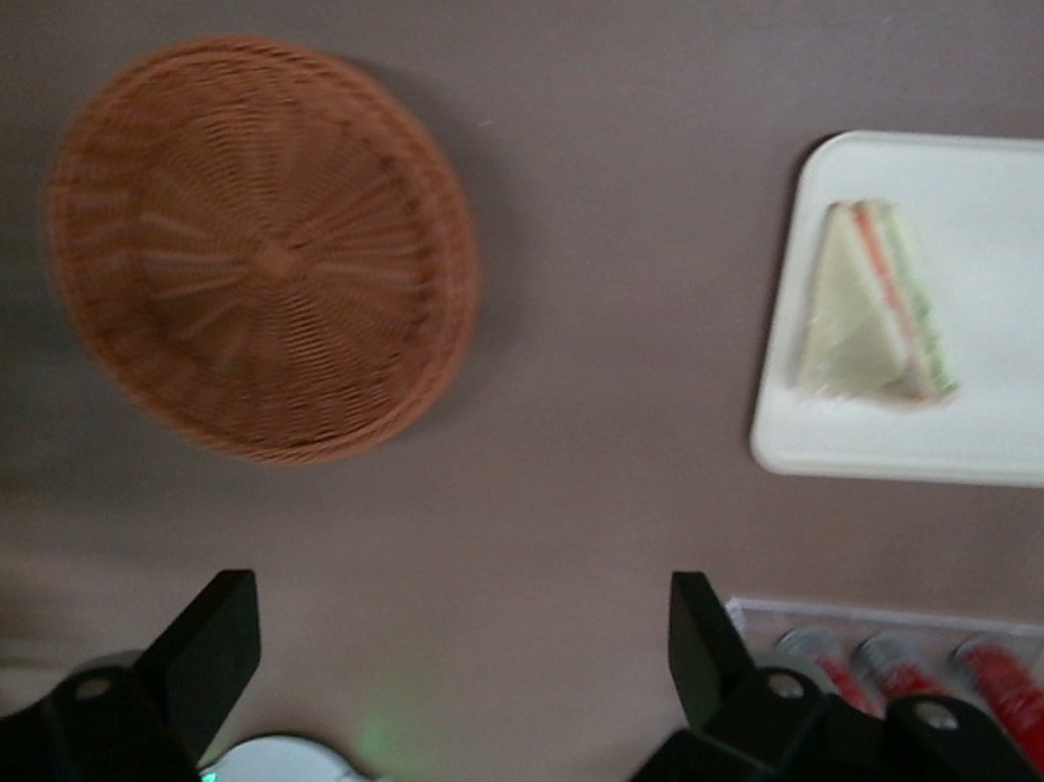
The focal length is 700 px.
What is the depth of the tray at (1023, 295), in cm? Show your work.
Actual span ≈ 27.3 cm
Edges: (921, 481), (938, 135)
Span in pixels = sqrt((938 - 921)^2 + (481 - 135)^2) = 346 px
Depth = focal length * actual span / span in pixels = 700 * 27.3 / 346 = 55.2 cm
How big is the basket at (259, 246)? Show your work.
Actual span ≈ 28.9 cm
Edges: (105, 89), (426, 409)
Span in pixels = sqrt((426 - 105)^2 + (409 - 89)^2) = 453 px
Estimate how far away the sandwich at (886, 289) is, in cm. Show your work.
Actual span ≈ 14.3 cm
Edges: (874, 399), (895, 214)
Span in pixels = sqrt((895 - 874)^2 + (399 - 214)^2) = 186 px
Depth = focal length * actual span / span in pixels = 700 * 14.3 / 186 = 53.8 cm
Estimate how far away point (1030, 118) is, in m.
0.472
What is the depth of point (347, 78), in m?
0.423
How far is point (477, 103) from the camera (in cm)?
47.8
